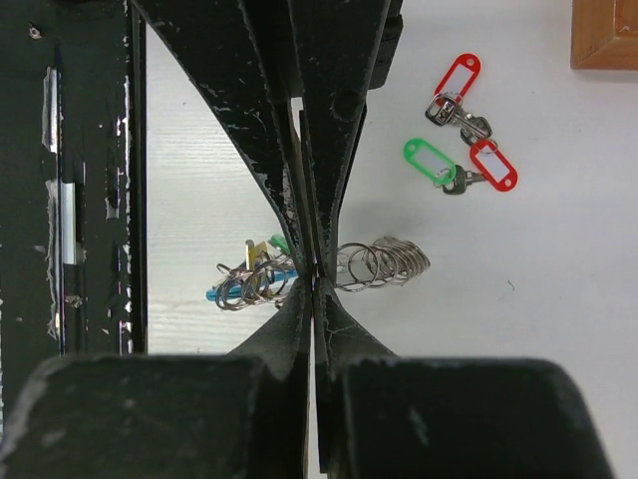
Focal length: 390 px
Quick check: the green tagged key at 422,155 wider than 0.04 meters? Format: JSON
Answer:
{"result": false}
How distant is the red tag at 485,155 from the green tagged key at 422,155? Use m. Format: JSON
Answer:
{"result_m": 0.052}
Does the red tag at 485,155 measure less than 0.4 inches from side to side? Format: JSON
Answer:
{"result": false}
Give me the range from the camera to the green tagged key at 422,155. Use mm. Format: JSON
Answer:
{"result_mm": 322}
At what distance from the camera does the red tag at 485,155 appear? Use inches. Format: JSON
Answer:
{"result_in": 12.5}
